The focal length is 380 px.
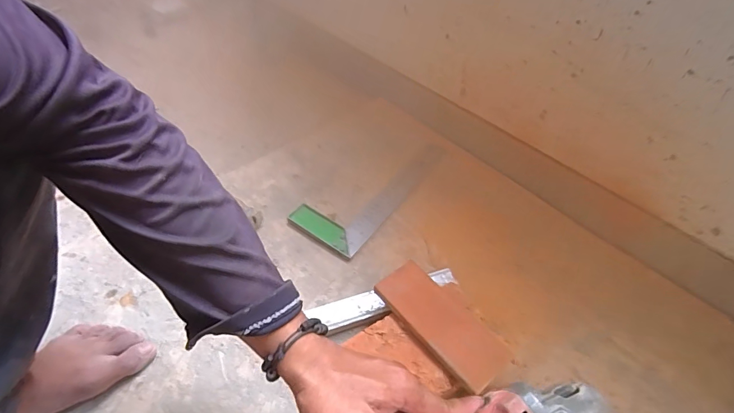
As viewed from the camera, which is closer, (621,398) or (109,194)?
(109,194)

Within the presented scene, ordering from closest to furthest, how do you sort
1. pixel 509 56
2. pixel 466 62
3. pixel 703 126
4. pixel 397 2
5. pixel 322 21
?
1. pixel 703 126
2. pixel 509 56
3. pixel 466 62
4. pixel 397 2
5. pixel 322 21

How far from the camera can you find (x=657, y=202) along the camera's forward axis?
0.508 m

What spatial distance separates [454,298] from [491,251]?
5.69 inches

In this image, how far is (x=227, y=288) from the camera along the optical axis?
0.879 ft

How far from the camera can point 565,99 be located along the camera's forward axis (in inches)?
21.17

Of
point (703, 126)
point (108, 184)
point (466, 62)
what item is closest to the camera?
point (108, 184)

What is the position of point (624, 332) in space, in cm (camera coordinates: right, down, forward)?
(33.6, 16.4, 50.1)

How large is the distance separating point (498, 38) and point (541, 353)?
442 millimetres

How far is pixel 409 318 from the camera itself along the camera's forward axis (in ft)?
1.467

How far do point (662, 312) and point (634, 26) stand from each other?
1.204ft

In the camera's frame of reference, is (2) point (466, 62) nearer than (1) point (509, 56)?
No

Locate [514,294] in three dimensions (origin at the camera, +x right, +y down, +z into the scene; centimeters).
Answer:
(20.4, 12.2, 53.3)

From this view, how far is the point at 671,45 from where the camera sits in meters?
0.422

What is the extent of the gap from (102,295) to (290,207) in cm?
28.8

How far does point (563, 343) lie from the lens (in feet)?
1.611

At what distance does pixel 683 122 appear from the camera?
447 mm

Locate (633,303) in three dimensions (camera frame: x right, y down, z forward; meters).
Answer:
(0.363, 0.132, 0.525)

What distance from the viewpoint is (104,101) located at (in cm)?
24.4

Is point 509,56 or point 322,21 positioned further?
point 322,21

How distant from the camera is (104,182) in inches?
9.82

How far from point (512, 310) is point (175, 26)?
119.1 centimetres

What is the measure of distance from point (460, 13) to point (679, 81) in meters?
0.309
